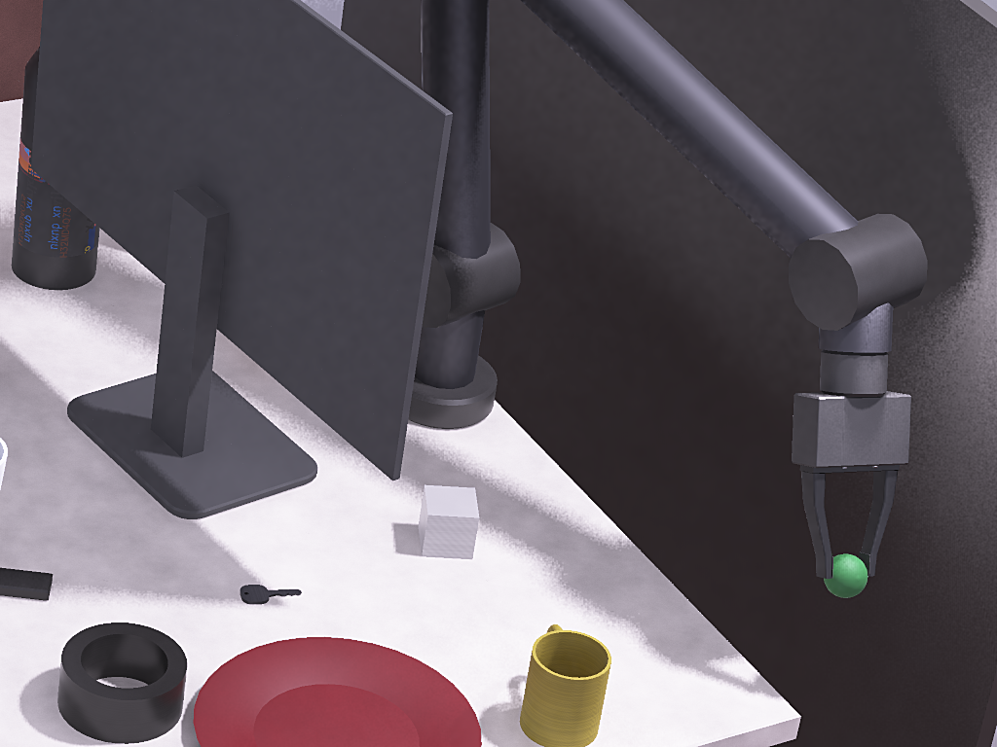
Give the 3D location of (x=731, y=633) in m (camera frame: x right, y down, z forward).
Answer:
(0.244, 0.273, 3.673)

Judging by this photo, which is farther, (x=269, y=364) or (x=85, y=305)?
(x=85, y=305)

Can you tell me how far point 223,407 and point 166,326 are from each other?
152mm

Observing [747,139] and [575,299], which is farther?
[575,299]

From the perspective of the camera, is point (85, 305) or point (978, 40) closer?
point (978, 40)

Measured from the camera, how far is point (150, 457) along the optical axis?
11.062 feet

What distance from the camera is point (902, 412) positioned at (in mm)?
3151

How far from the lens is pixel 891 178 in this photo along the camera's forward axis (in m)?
3.29

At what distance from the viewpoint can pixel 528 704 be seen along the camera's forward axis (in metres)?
3.10

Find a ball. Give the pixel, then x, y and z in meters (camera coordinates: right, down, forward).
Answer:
[847,576], at (0.313, 0.182, 3.142)

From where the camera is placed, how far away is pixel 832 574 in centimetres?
314.4

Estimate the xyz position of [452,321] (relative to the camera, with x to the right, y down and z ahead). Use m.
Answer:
(-0.045, -0.051, 3.444)

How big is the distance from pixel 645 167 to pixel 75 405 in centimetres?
65.6

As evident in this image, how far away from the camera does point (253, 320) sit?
326.4 centimetres

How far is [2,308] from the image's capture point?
3.58m

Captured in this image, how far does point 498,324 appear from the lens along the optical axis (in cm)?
397.0

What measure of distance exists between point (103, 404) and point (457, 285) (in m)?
0.37

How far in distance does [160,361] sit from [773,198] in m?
0.63
